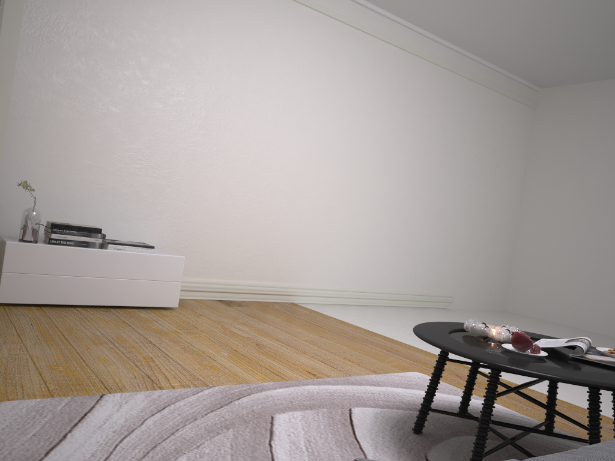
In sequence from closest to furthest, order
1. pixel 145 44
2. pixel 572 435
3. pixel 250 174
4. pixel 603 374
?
1. pixel 603 374
2. pixel 572 435
3. pixel 145 44
4. pixel 250 174

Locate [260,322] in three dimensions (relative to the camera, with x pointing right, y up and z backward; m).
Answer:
(-0.53, -0.71, -4.12)

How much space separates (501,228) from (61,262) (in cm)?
566

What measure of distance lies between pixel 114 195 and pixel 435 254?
390 centimetres

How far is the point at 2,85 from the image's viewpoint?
11.8 feet

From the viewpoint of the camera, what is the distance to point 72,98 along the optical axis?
13.2ft

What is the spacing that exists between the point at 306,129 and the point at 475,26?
2.23 m

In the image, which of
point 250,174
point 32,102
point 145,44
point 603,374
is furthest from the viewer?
point 250,174

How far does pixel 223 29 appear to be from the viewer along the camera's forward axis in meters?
4.69

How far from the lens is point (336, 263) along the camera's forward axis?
5688 mm

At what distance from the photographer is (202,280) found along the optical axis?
4.77 meters

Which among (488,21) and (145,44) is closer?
(145,44)

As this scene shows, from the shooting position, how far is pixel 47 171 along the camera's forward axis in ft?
13.0

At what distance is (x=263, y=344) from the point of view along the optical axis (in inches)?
135

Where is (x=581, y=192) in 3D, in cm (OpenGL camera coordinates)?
(329, 50, -695)

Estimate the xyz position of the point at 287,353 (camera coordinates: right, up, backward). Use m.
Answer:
(-0.25, -0.75, -3.28)

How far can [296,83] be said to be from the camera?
5.19m

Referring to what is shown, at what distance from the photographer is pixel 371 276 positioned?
6.01m

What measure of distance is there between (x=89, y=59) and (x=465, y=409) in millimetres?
3634

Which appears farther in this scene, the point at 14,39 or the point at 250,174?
the point at 250,174

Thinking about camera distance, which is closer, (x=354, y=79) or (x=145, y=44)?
(x=145, y=44)

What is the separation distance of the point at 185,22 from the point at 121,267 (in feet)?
7.03

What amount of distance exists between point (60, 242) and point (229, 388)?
1928 mm
